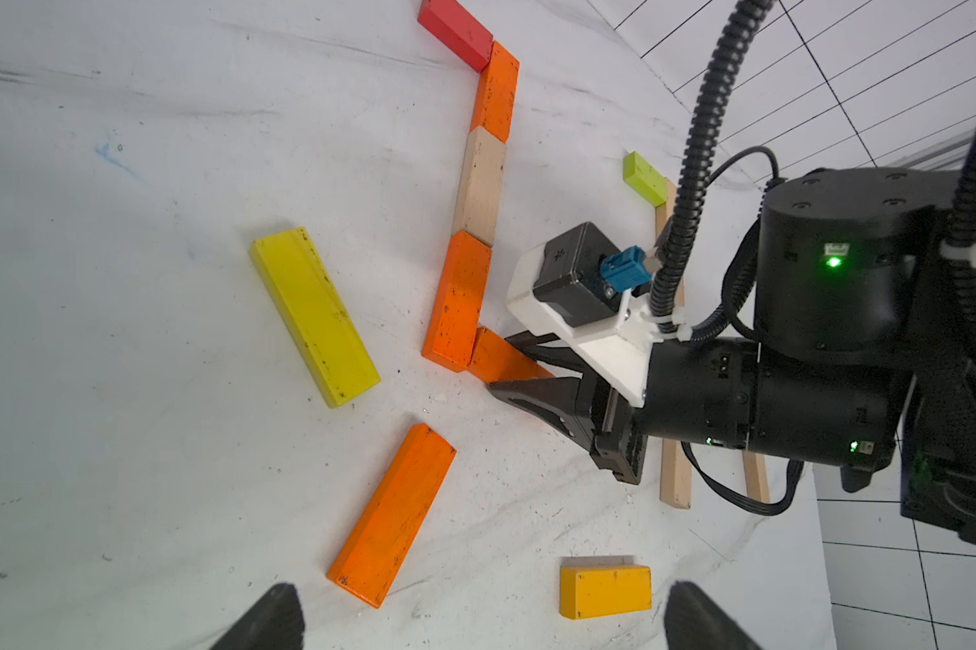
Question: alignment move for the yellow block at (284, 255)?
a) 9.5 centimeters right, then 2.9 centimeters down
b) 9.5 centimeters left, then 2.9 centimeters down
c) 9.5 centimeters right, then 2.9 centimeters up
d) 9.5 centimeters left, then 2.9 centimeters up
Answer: d

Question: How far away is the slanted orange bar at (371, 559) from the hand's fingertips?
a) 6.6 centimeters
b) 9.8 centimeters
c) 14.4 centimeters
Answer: c

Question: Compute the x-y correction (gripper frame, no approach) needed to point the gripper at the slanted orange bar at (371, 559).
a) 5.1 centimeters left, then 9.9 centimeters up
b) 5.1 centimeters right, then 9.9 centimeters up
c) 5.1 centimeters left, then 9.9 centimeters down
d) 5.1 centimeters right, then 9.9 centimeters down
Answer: c

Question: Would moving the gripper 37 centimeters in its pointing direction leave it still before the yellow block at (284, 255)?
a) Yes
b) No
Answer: b

